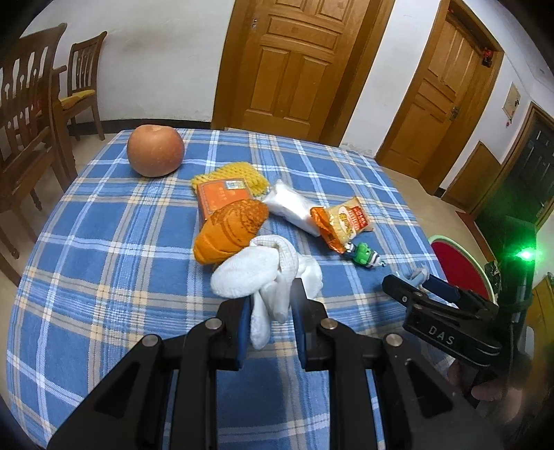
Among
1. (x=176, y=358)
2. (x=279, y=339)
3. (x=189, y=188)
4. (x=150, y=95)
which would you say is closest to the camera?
(x=176, y=358)

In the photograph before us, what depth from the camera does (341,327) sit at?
7.3 centimetres

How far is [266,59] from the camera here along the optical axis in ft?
3.913

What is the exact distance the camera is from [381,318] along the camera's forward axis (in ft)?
0.586

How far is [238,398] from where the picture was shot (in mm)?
112

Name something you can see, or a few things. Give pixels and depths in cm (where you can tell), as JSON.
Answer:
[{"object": "white packet", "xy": [291, 208], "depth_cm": 21.1}, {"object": "blue plaid table", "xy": [104, 242], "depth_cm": 16.1}, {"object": "round brown fruit", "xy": [156, 151], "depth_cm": 20.4}, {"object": "white sock", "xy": [256, 273], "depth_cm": 9.5}, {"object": "orange carton", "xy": [225, 197]}, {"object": "orange sock", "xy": [232, 232], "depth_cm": 13.6}]

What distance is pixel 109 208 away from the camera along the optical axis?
18.8 centimetres

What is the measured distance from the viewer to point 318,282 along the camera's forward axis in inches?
5.53

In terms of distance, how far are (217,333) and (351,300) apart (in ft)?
0.504

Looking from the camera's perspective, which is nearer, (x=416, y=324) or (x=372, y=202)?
(x=416, y=324)

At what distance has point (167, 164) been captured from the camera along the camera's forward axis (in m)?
0.224

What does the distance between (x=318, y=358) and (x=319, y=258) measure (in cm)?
15.2

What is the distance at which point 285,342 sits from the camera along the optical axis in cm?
14.9

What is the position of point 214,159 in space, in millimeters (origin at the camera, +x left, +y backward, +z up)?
(87, -288, 102)

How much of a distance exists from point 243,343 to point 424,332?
126 millimetres

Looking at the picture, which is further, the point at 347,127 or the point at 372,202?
the point at 347,127

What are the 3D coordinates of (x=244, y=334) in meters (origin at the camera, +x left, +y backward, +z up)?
(0.012, -0.077, -0.042)

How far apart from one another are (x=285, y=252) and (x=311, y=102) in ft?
5.616
